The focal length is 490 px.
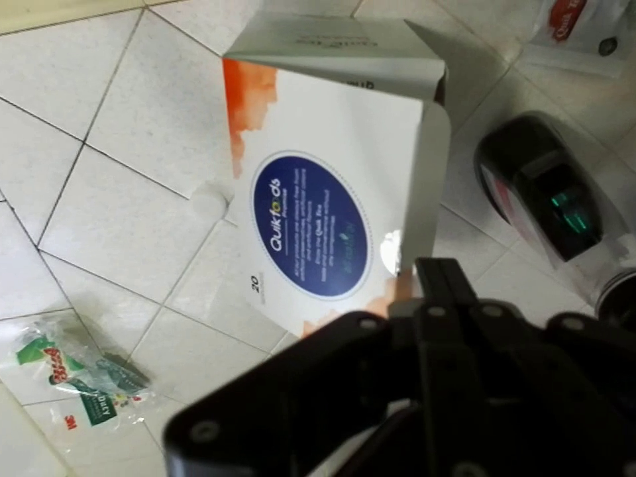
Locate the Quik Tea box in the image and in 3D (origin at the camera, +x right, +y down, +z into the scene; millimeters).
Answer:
[334,179], at (7, -25, 201)

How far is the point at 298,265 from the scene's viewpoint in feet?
0.795

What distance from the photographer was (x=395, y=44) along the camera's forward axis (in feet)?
0.744

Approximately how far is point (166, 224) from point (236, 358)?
0.159 metres

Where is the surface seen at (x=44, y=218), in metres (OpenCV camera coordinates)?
(-0.213, -0.016, 0.393)

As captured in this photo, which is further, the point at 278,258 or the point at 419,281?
the point at 278,258

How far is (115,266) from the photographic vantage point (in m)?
0.419

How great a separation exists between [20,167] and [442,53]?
0.314m

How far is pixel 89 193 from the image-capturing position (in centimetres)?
38.2

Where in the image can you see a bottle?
[570, 218]

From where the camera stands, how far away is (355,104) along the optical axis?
7.11 inches

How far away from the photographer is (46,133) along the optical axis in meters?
0.356

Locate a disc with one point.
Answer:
(206, 203)

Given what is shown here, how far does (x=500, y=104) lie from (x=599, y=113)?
0.247 ft

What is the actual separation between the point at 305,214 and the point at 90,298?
296 mm

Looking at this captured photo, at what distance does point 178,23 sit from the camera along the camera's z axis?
1.038 feet

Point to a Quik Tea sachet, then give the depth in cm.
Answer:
(582, 36), 31.3 cm

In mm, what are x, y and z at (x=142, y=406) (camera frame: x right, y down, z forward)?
(-181, 174, 514)

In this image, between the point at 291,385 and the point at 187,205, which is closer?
the point at 291,385

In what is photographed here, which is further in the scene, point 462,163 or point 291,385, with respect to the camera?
point 462,163

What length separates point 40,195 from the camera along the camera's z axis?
0.382 m
